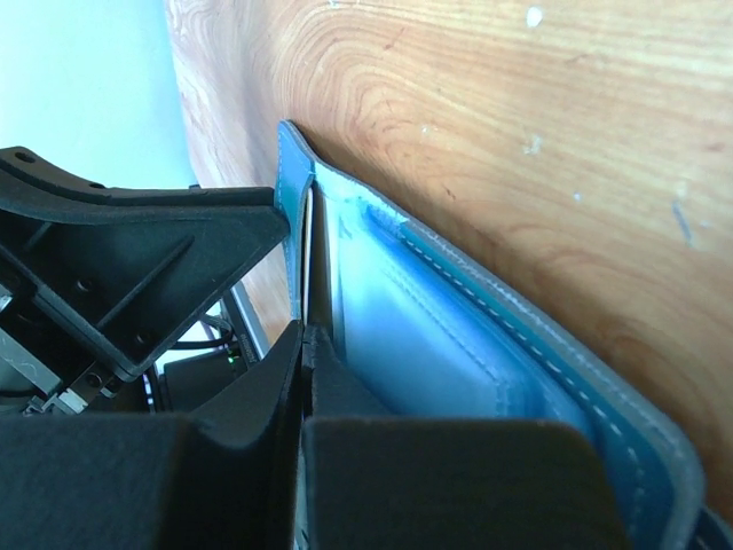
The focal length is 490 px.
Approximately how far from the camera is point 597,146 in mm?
60

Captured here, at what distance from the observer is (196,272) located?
175 millimetres

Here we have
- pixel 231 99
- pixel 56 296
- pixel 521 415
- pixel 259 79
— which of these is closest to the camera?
pixel 521 415

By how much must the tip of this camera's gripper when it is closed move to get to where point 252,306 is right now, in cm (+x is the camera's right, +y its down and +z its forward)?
(-6.5, 0.4, 20.6)

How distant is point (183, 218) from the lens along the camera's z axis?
0.167 meters

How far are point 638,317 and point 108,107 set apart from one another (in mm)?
575

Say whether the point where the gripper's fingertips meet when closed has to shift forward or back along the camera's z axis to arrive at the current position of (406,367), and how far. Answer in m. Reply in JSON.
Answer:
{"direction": "back", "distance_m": 0.049}

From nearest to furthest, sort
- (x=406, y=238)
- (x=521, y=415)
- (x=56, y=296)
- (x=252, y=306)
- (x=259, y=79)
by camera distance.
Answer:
(x=521, y=415), (x=406, y=238), (x=56, y=296), (x=259, y=79), (x=252, y=306)

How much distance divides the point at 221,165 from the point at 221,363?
14.7cm

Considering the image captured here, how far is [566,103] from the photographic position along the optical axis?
63mm

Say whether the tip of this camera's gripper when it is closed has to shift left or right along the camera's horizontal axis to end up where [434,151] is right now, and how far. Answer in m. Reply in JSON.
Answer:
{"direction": "right", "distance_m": 0.030}

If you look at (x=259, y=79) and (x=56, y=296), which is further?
(x=259, y=79)

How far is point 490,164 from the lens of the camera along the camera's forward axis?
79mm

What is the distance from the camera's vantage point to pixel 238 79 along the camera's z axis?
22.9 centimetres

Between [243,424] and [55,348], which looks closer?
[243,424]

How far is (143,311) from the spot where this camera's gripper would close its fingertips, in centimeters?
7.2

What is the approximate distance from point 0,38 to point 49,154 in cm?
11.6

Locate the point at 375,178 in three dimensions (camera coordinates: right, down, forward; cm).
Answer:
(0.2, -2.3, 11.7)

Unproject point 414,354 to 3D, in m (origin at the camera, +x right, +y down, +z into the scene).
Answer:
(0.009, 0.015, 0.095)

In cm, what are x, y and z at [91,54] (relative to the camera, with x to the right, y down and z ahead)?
(-28.1, -22.5, 47.6)

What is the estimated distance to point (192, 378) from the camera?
0.350 meters

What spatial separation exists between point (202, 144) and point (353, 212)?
13.70 inches

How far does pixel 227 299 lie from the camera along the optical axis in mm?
397

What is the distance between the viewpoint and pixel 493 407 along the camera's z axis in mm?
76

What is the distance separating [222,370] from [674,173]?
0.348 meters

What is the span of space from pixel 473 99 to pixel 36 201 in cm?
15.6
